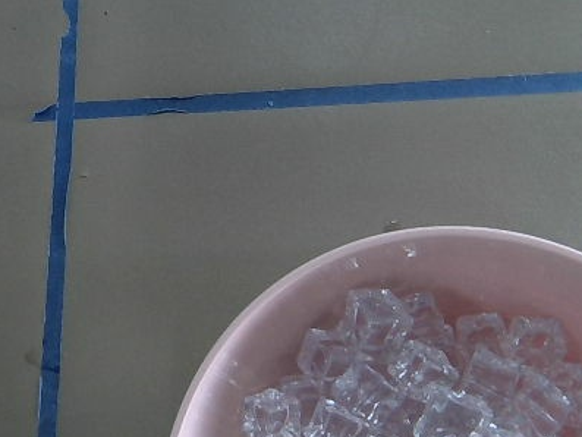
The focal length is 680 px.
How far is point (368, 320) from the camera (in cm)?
28.5
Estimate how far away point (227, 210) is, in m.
0.355
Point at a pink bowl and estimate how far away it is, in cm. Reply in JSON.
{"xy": [475, 269], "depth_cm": 26.3}
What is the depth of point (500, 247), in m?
0.239
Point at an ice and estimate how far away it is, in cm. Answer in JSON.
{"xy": [270, 411], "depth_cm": 28.9}
